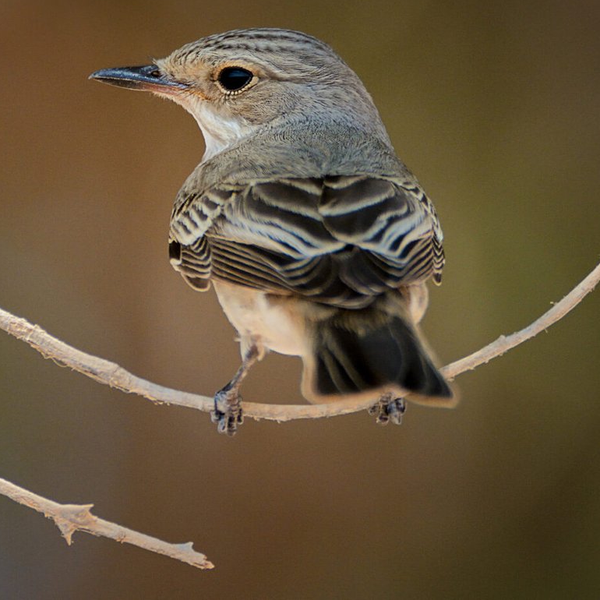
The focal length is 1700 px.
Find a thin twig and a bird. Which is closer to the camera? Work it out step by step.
Thin twig: at (160, 391), depth ≈ 24.2 cm
Bird: at (300, 219), depth ≈ 27.2 cm
Compare the depths: 24.2 < 27.2
Closer to the camera: thin twig
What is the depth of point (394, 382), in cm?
24.0
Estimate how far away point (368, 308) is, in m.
0.26
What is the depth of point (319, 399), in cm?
23.9
